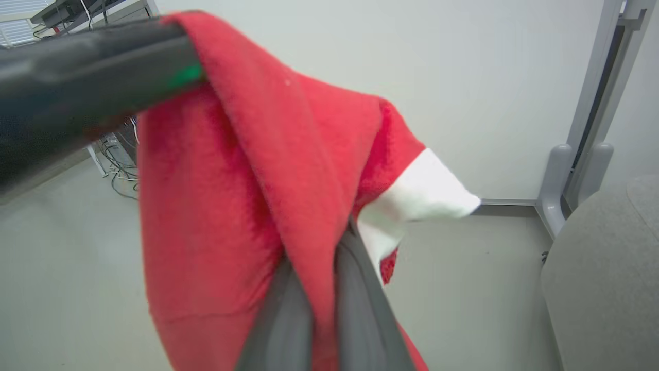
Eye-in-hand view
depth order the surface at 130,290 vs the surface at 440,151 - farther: the surface at 130,290
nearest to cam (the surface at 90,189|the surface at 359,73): the surface at 359,73
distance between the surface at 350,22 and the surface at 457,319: 68 cm
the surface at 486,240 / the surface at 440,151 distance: 28 cm
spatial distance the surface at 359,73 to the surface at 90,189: 186 cm
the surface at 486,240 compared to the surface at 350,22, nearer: the surface at 350,22
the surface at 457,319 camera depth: 53 cm
